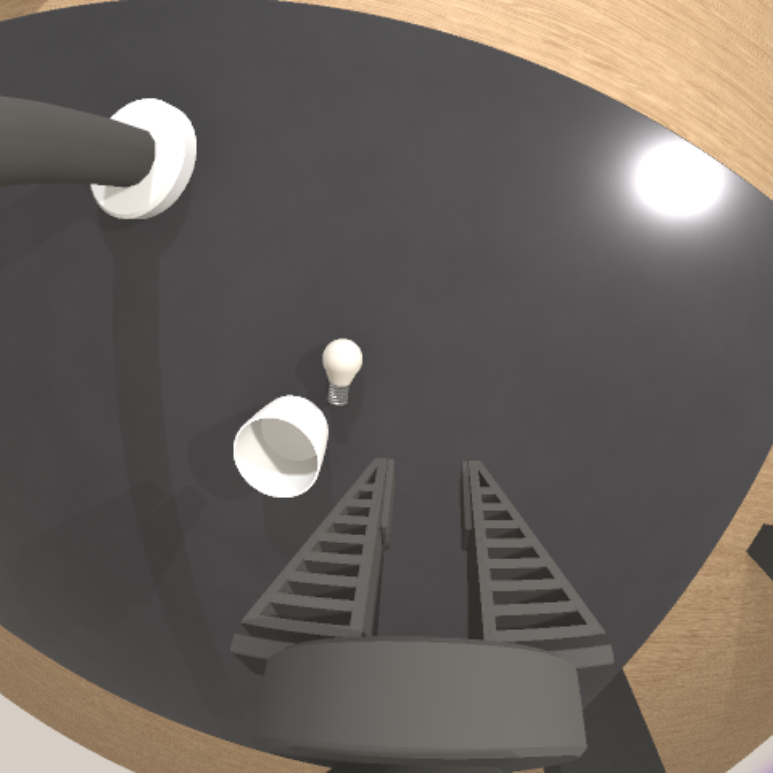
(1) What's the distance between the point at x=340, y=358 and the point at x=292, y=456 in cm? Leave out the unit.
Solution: 9.7
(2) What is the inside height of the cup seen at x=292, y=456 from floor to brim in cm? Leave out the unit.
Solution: 4.6
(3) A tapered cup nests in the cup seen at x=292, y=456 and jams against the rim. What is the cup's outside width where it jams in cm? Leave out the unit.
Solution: 5.7
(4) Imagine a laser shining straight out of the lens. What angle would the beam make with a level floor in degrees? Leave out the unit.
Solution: 72
